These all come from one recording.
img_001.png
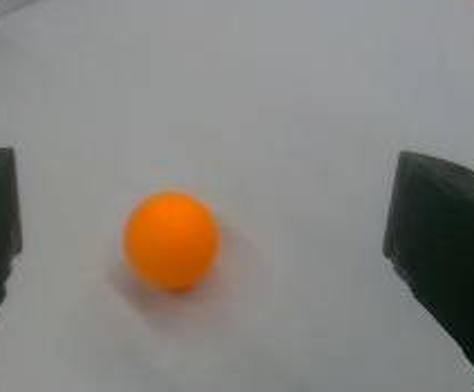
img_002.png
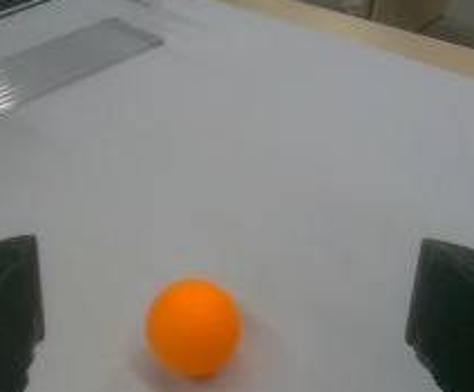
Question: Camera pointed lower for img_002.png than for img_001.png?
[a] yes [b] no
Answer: b

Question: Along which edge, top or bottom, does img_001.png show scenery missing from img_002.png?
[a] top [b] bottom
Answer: b

